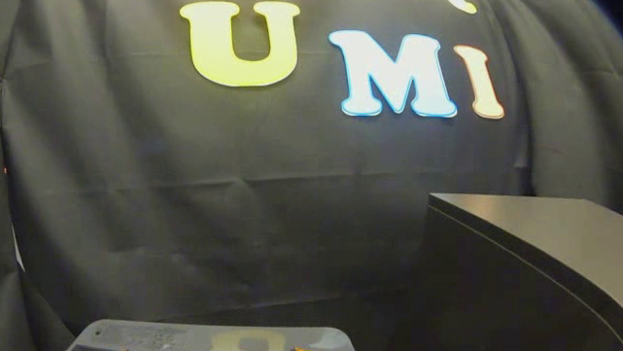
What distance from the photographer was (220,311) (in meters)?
0.753

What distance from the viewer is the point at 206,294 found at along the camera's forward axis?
73.9 cm

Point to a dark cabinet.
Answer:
[543, 269]

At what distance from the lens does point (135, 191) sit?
2.136 feet

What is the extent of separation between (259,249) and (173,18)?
73.8cm

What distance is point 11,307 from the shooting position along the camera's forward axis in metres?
0.397

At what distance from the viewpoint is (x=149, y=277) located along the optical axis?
0.662 meters

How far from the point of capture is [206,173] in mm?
729

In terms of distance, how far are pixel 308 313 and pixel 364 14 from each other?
1.031m

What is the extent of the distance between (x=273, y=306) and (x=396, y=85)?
0.796 m

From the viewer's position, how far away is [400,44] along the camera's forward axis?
0.880m

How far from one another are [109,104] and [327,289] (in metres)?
0.791

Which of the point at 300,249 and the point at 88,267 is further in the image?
the point at 300,249

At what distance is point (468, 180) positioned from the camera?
0.929 meters

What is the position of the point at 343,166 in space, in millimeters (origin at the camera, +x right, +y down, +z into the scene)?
(86, -28, 843)

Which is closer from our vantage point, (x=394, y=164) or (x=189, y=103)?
(x=189, y=103)

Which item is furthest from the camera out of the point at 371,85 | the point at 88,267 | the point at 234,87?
the point at 371,85

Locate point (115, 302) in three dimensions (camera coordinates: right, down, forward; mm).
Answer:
(-468, 353, 608)
